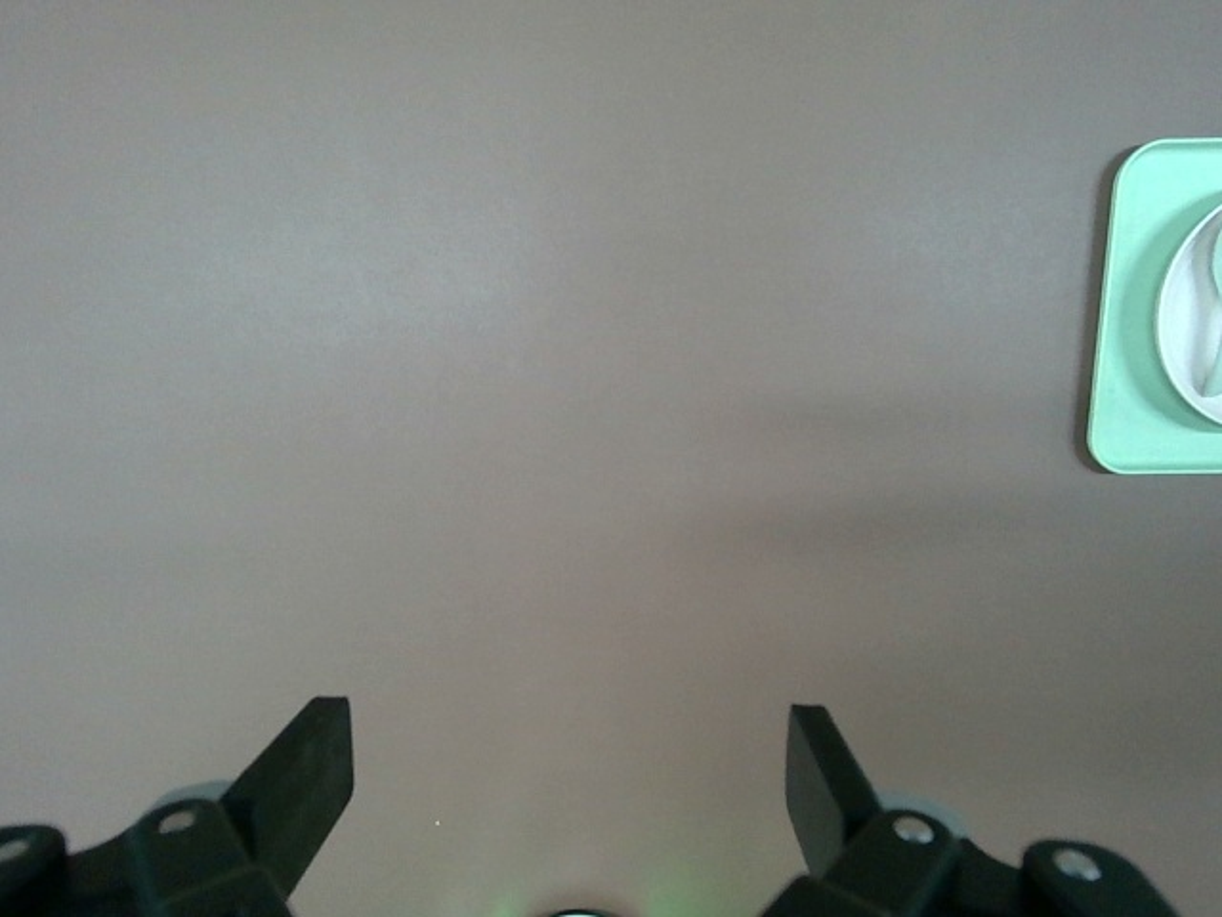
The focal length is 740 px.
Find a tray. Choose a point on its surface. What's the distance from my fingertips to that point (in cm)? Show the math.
Where the fingertips would meet: pixel (570, 746), depth ≈ 16.4 cm
Tray: pixel (1127, 384), depth ≈ 61.0 cm
Forward = object depth - fingertip depth = 61.0 - 16.4 = 44.6 cm
Right of the fingertips ≈ 43.5 cm
Down from the fingertips ≈ -13.0 cm
Total distance = sqrt(forward^2 + right^2 + down^2) = sqrt(44.6^2 + 43.5^2 + (-13.0)^2) = 63.6 cm
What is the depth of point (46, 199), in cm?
59.2
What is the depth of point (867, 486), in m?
0.63
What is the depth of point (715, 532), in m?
0.64
